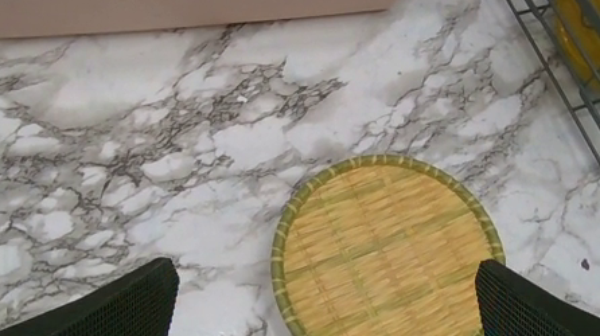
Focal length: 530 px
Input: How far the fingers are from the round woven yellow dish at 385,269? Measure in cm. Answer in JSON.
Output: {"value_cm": 25.7}
